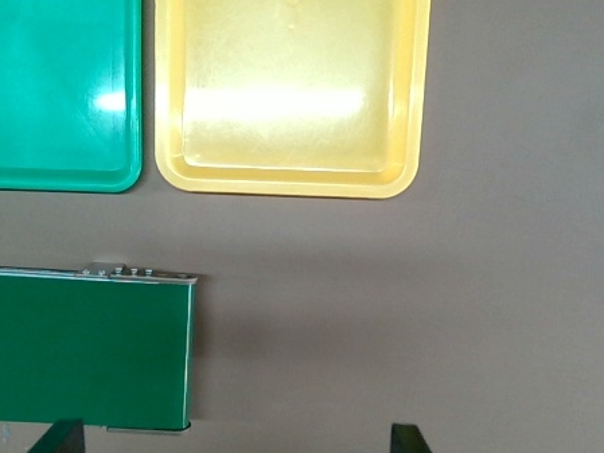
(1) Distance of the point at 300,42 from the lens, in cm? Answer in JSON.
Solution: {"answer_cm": 53.6}
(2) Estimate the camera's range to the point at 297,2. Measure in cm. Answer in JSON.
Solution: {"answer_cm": 53.1}
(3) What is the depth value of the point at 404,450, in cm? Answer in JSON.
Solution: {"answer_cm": 12.9}
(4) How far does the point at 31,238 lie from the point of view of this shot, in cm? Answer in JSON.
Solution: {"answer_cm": 53.8}
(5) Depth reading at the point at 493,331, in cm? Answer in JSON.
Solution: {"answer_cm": 58.7}
